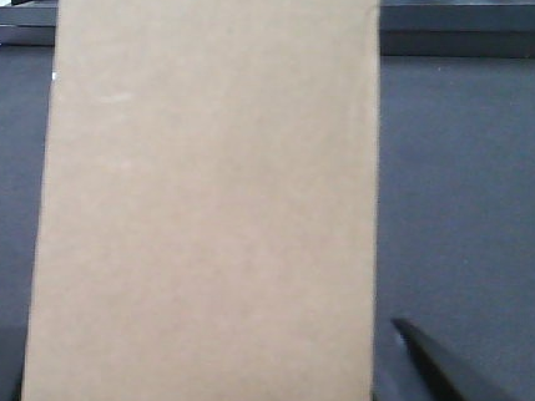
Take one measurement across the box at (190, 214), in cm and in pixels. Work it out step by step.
Physical span: about 4.7 cm
Edge pixels: (42, 211), (376, 219)
Span in pixels = sqrt((376 - 42)^2 + (219 - 211)^2) = 334 px
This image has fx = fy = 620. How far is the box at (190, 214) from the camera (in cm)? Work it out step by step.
Depth = focal length * physical span / span in pixels = 620 * 4.7 / 334 = 8.7 cm
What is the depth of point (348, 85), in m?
0.09
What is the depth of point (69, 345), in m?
0.09
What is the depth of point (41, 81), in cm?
108.2
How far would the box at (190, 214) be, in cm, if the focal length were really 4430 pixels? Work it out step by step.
Depth = focal length * physical span / span in pixels = 4430 * 4.7 / 334 = 62.3 cm
